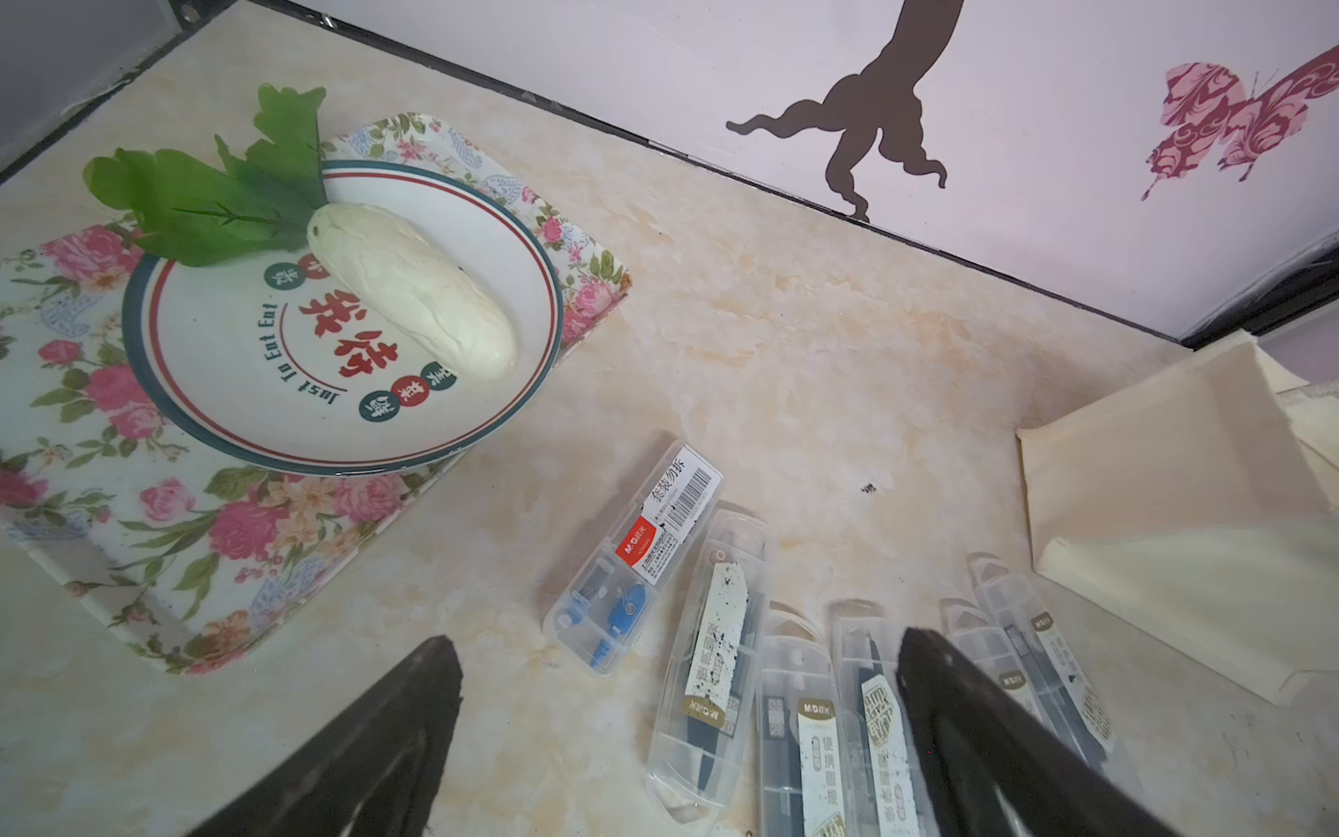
How wide must the gripper open to fit around the white radish (cm)?
4.2cm

Which of these two is further from the camera: the canvas bag, the plate?
the canvas bag

